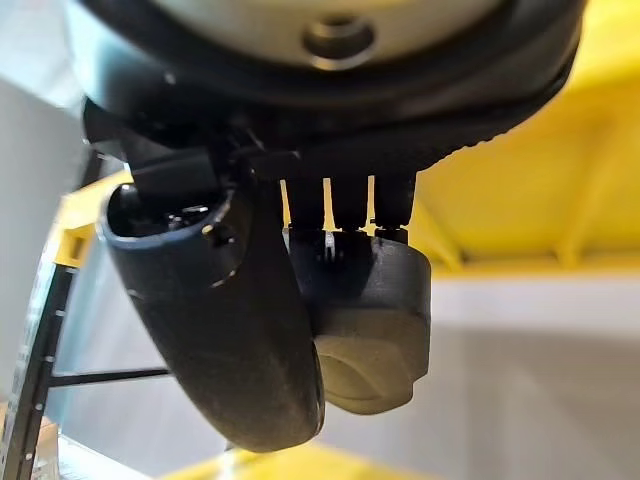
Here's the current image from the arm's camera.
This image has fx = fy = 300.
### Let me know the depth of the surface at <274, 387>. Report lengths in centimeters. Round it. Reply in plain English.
Along the camera's viewing axis, the surface at <274, 387> is 7 cm out.

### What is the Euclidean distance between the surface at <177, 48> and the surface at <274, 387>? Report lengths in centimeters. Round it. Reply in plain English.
The distance from the surface at <177, 48> to the surface at <274, 387> is 7 cm.

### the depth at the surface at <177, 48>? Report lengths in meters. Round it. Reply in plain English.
The distance from the camera to the surface at <177, 48> is 0.04 m.

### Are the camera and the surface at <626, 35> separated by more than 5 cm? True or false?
true

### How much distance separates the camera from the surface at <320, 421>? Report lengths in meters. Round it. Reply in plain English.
In camera coordinates, the surface at <320, 421> has a depth of 0.09 m.

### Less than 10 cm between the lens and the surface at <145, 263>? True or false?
true

